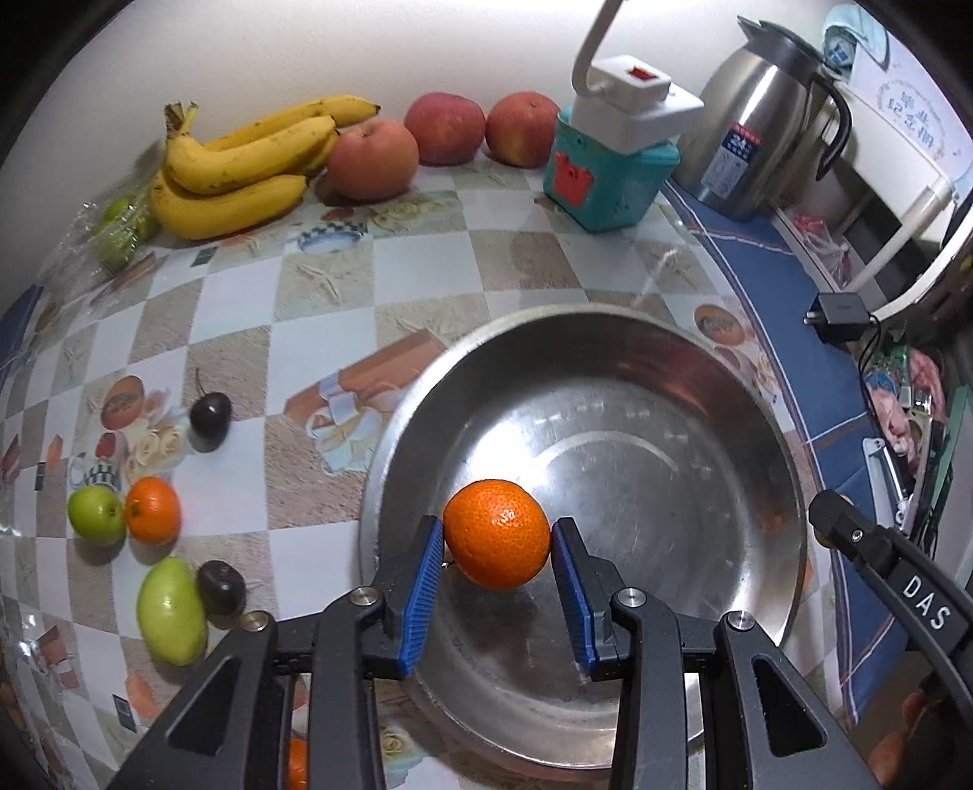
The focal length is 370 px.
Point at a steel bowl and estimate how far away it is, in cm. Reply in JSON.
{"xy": [718, 425], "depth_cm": 19.8}
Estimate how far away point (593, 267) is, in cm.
24.3
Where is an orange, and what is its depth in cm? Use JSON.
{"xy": [496, 533], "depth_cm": 11.3}
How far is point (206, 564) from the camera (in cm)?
12.9
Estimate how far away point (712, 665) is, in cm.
6.1
